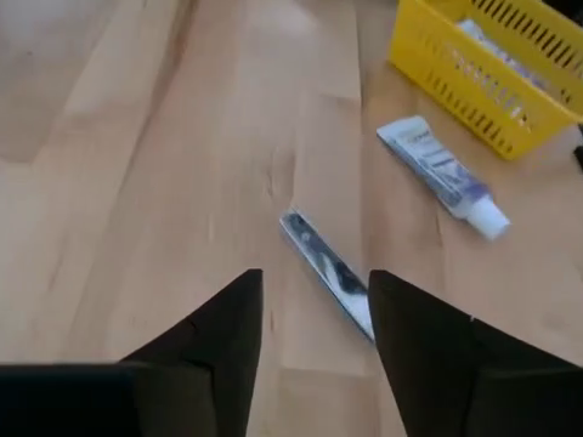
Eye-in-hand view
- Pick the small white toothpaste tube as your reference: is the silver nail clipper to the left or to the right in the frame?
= left
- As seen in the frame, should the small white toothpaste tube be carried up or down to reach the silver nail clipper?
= down
